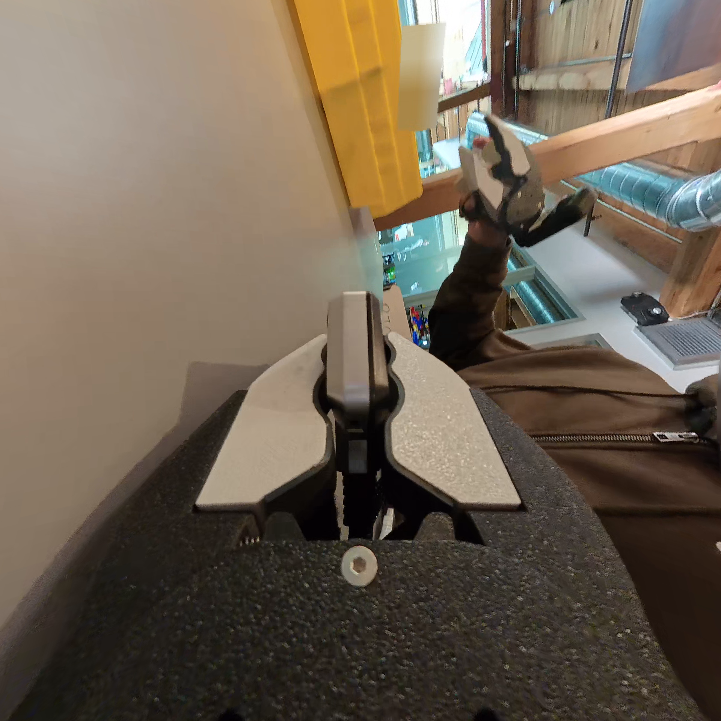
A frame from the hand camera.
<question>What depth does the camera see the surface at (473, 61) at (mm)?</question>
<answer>4679 millimetres</answer>
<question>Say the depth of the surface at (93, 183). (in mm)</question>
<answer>79 millimetres</answer>
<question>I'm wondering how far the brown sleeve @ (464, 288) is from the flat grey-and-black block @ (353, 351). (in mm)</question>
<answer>506 millimetres</answer>
